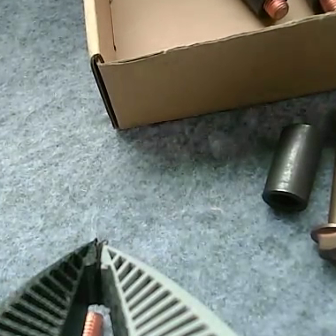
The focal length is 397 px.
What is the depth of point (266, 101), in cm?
19.5
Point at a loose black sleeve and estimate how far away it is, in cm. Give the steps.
Location: (291, 167)
Opposite edges: (281, 209), (306, 124)
Size in pixels = sqrt((306 - 281)^2 + (209 - 124)^2) = 89 px
Physical size: about 3.8 cm
Distance = focal length * physical size / size in pixels = 397 * 3.8 / 89 = 17.0 cm
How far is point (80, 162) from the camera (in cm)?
20.2
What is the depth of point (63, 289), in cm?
10.7
